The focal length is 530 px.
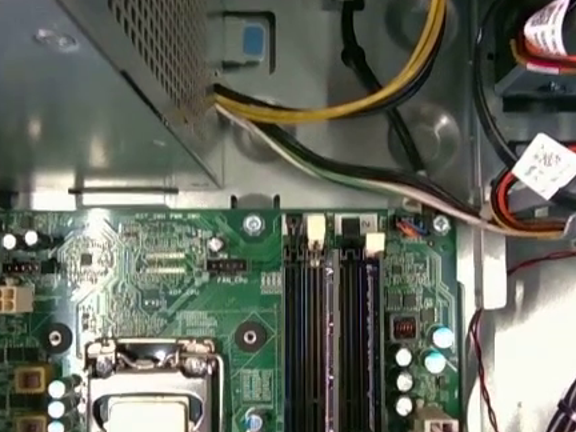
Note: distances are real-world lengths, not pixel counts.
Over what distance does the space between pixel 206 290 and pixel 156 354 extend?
0.101ft

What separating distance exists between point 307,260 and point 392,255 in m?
0.034

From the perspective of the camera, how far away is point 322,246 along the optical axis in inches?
7.68

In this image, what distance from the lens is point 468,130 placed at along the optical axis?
22.1 cm

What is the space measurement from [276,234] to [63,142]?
0.089 metres

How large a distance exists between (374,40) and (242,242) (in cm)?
10.2

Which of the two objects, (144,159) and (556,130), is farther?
(556,130)

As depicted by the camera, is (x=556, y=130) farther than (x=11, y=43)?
Yes

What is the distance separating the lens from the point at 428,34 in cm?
15.8

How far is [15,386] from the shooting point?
19.7 cm

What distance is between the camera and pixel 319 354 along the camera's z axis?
0.195 m

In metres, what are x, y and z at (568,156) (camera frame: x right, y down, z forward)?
(0.068, -0.014, 0.127)

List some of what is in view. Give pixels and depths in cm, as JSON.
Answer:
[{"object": "power supply box", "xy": [24, 80], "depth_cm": 9.8}]

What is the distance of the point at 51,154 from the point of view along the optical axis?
15.6 cm

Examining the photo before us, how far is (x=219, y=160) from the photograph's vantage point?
0.686 feet

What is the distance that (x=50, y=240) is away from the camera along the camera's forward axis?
0.681 ft

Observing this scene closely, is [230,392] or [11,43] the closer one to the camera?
[11,43]

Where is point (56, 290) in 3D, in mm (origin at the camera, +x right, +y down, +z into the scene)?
(-90, 29, 205)
